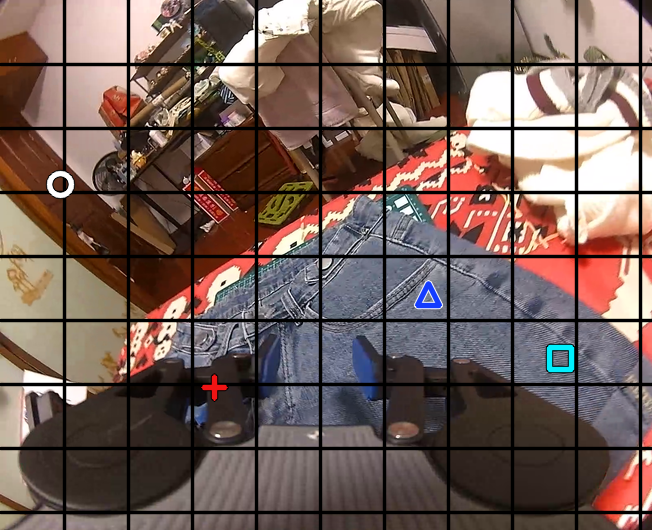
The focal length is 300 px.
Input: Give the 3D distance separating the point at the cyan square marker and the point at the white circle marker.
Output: 297.4 cm or so.
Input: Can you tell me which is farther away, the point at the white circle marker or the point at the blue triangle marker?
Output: The point at the white circle marker is farther.
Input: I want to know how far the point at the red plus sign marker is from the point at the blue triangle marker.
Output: Looks like 18.0 cm.
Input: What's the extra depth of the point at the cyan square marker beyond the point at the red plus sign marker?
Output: Something like 5.5 cm.
